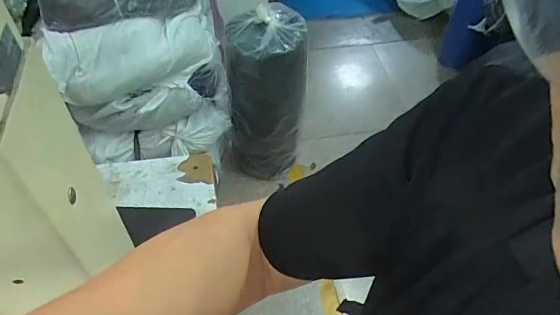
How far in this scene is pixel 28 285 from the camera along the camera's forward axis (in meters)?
0.44

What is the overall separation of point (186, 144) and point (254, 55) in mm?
461

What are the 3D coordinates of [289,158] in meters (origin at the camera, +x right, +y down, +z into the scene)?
(0.038, 0.003, 1.691)

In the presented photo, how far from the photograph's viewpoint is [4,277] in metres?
0.42

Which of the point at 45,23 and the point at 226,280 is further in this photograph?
the point at 45,23

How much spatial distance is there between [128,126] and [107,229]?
862 mm

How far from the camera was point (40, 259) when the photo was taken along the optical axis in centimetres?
40.0

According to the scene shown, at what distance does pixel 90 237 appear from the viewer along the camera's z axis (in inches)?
20.32

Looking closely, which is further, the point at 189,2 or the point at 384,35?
the point at 384,35

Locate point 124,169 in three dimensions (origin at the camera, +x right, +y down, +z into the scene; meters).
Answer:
(-0.316, 0.024, 0.836)

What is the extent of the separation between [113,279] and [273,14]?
0.95 m

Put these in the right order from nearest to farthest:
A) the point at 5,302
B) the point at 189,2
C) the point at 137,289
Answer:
the point at 137,289 < the point at 5,302 < the point at 189,2

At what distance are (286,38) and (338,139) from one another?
739 millimetres

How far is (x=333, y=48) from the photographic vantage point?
1.83m

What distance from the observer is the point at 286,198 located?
37.3 cm

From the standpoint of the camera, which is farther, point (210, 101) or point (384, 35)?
point (384, 35)

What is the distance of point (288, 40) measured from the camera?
3.881 ft

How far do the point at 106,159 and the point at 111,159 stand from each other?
0.049 ft

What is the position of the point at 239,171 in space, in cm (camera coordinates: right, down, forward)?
(-16.1, 5.7, 164.5)

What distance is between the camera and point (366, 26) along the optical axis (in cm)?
190.9

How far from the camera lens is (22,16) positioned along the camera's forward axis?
1.46 metres

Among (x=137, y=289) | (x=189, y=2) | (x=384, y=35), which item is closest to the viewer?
(x=137, y=289)

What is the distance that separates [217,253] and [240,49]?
902mm
